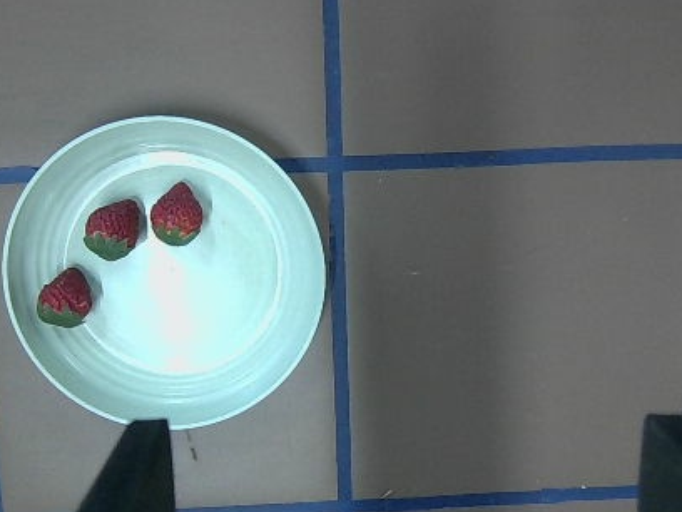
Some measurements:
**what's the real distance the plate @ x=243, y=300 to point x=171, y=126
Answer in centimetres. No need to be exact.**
12 cm

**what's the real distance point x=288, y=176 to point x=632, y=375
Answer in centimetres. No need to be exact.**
27 cm

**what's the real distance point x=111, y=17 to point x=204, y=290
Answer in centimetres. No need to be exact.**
18 cm

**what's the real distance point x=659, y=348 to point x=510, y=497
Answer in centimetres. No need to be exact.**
15 cm

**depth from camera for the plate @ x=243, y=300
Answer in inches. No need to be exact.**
20 in

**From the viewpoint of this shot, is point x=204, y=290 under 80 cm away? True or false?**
true

